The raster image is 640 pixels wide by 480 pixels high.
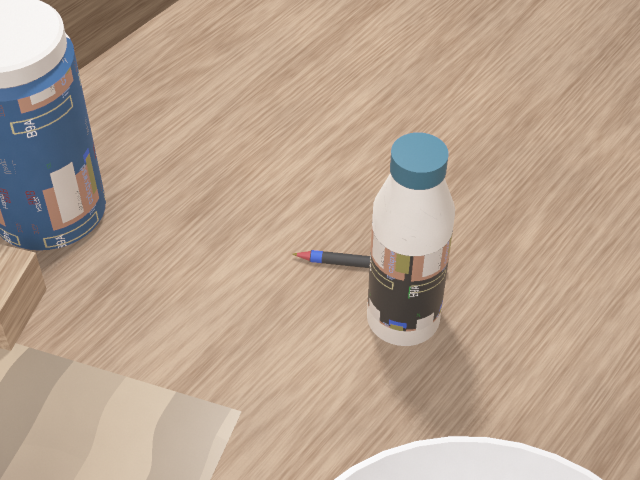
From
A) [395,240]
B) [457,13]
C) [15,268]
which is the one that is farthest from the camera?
[457,13]

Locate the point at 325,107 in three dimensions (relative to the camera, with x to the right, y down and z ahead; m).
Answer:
(0.004, -0.097, 0.800)

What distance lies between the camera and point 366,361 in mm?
652

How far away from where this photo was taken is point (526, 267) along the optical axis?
2.298 feet

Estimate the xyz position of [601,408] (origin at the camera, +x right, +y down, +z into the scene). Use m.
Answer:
(0.163, 0.098, 0.631)

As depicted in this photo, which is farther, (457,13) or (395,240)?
(457,13)

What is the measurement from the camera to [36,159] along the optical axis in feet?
2.108

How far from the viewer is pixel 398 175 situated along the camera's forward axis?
0.567 meters

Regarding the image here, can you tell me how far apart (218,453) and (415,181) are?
7.47 inches

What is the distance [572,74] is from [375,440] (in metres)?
0.356

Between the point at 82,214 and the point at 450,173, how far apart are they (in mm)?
252

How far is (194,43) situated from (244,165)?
0.141 metres

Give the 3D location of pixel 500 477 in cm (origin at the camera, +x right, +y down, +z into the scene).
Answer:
(9.0, 11.8, 54.3)

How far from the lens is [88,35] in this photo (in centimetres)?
229.4

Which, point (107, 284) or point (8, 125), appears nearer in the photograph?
point (8, 125)

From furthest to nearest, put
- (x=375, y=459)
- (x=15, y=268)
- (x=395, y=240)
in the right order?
(x=15, y=268)
(x=395, y=240)
(x=375, y=459)

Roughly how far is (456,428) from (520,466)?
8.8cm

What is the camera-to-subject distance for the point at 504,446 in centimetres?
53.0

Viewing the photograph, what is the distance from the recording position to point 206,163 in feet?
2.500

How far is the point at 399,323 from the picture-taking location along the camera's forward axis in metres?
0.643

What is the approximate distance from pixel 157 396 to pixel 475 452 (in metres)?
0.199

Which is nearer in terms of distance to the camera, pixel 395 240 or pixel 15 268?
pixel 395 240

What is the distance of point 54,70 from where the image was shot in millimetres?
617
